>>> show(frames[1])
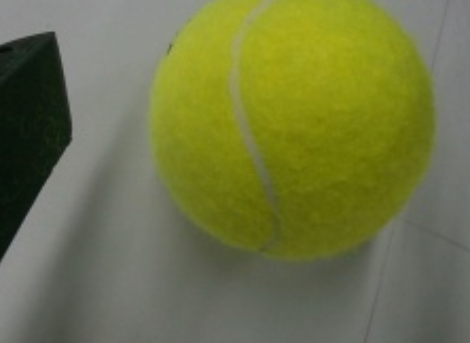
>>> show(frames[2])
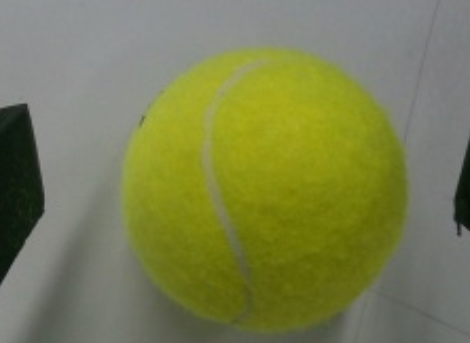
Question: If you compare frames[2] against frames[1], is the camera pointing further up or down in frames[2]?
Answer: up

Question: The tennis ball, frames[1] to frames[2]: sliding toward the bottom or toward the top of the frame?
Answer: toward the bottom

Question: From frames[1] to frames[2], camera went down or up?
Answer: up

